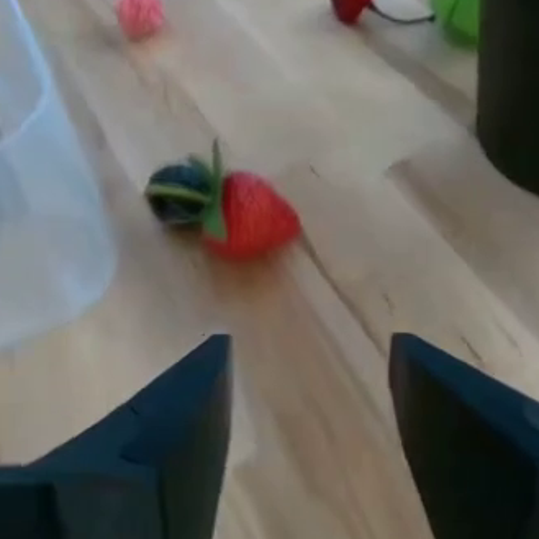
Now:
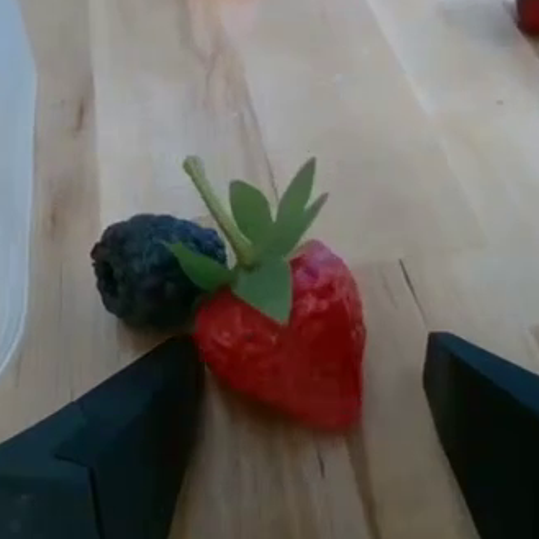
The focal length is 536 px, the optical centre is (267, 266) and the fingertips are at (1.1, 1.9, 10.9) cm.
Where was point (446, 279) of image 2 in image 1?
[331, 164]
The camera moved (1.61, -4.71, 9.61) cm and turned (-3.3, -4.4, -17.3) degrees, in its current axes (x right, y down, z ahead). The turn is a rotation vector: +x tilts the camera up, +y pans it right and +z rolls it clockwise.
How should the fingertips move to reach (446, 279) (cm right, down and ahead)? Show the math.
Same point in image 1: (331, 164)
Lens distortion: small
With the camera's turn undone = (331, 164) rotated by (3.3, 4.4, 17.3) degrees = (407, 161)
Shift in y = 161 − 279 = -118 px
Pixels from centre = 161 − 266 = -105 px
Depth = (focal length × move down − pixels from centre × move ahead) ÷ shift = (536 × (-4.71) − (-105) × 9.61) ÷ (-118) = (-2524.56 − (-1009.05)) ÷ (-118) = -1515.51 ÷ (-118) = 12.8 cm
Right of the camera = (x − centre x) × depth ÷ focal length = (446 − 267) × 12.8 ÷ 536 = 4.3 cm
Down from the camera = (y − centre y) × depth ÷ focal length = (279 − 266) × 12.8 ÷ 536 = 0.3 cm
From the fingertips = (right, down, depth) − fingertips = (4.3, 0.3, 12.8) − (1.1, 1.9, 10.9) = (3.2, -1.6, 1.9) cm
Between the fingers? no
